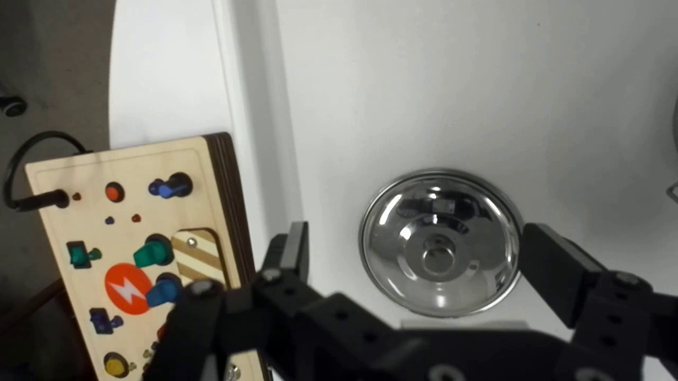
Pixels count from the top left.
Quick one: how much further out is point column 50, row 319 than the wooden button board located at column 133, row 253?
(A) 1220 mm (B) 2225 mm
(A) 1220 mm
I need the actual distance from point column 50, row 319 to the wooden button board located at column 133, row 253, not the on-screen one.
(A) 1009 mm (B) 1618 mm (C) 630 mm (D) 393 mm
(B) 1618 mm
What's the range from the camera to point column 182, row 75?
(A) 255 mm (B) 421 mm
(A) 255 mm
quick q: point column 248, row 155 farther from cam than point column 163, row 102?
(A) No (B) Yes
(A) No
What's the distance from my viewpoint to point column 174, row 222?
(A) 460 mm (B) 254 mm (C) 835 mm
(B) 254 mm
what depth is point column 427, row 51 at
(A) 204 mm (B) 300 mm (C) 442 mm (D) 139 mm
(A) 204 mm
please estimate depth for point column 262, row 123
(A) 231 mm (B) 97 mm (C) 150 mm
(A) 231 mm
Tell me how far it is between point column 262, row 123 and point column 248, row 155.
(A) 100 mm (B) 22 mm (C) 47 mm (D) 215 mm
(B) 22 mm
